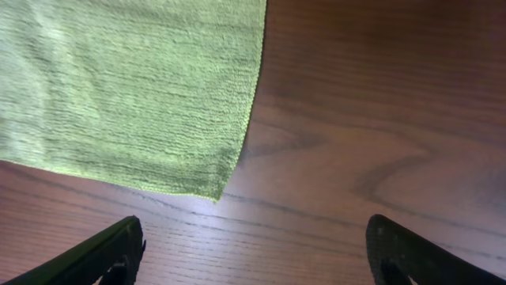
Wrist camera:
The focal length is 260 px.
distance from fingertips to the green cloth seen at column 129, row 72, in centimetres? About 15.4 cm
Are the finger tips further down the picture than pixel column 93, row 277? No
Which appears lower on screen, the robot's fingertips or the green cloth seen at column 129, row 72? The robot's fingertips
